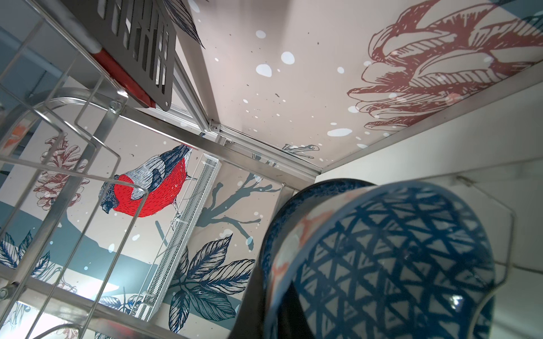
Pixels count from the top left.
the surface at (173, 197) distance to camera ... 649mm
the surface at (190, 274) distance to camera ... 615mm
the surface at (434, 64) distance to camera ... 214mm
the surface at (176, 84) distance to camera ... 398mm
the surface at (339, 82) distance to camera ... 299mm
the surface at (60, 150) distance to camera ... 637mm
